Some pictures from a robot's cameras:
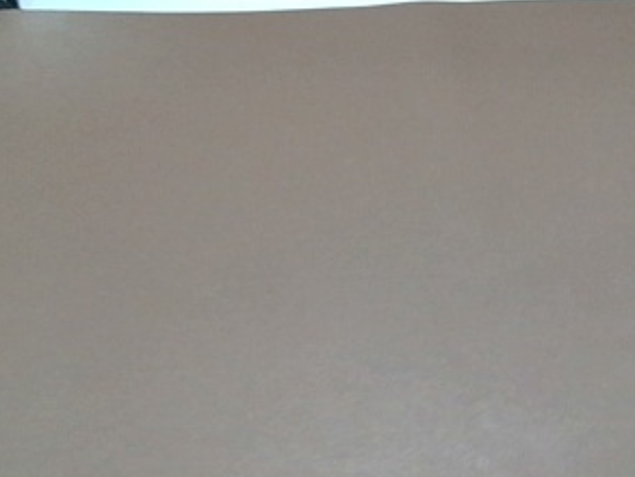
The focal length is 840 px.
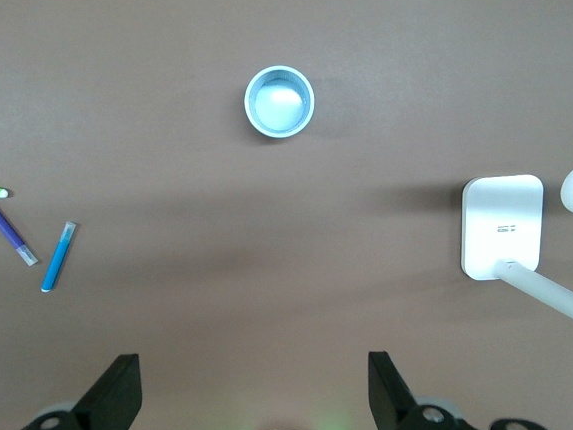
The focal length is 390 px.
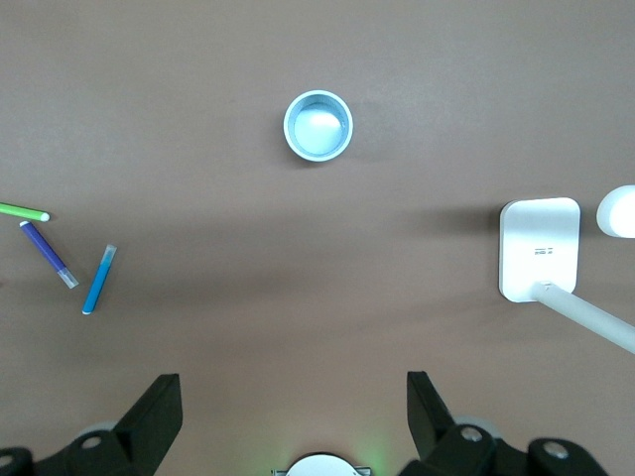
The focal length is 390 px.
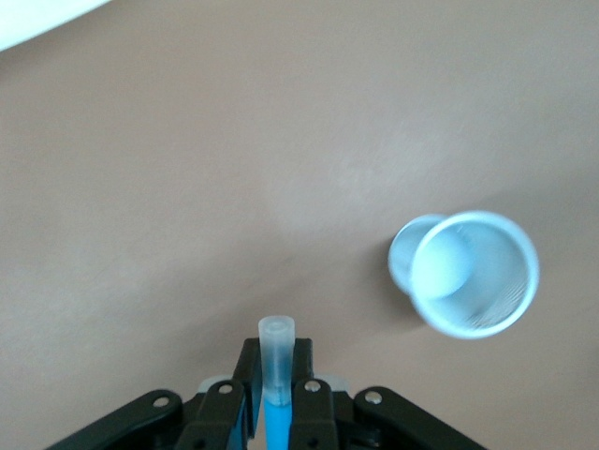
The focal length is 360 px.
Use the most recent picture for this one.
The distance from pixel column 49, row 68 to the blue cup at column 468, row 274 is 47 centimetres.
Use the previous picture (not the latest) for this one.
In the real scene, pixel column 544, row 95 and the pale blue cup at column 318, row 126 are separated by 34 centimetres, point to point.
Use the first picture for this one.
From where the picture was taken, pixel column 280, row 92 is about 42 centimetres away.
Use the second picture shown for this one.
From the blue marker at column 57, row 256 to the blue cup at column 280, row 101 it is 45 centimetres.
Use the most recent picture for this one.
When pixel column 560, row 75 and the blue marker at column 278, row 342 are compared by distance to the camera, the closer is the blue marker at column 278, row 342.
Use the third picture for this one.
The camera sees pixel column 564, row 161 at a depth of 60 centimetres.
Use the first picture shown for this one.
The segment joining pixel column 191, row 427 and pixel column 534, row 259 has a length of 18 centimetres.
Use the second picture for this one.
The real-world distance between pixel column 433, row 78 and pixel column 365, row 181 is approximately 18 centimetres.
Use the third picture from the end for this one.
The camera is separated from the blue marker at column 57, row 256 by 63 centimetres.
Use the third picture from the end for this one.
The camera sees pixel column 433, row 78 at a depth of 58 centimetres.
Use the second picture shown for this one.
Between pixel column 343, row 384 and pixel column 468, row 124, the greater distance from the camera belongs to pixel column 343, row 384.
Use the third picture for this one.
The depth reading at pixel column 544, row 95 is 58 centimetres.
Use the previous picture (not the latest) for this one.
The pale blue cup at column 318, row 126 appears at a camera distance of 58 centimetres.
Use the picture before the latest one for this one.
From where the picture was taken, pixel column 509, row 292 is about 62 centimetres away.
